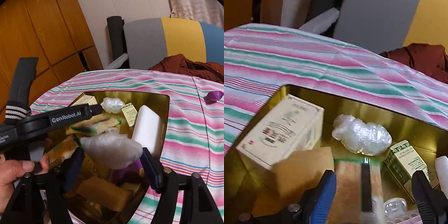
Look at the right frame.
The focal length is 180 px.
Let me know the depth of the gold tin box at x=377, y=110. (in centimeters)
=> Somewhere near 22 cm.
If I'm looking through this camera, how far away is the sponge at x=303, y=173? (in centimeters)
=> The depth is 13 cm.
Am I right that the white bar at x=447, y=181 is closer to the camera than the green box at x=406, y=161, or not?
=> Yes
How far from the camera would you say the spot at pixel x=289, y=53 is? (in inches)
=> I'd estimate 15 in.
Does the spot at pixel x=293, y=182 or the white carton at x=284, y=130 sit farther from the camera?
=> The farther one is the white carton at x=284, y=130.
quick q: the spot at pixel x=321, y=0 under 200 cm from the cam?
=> Yes
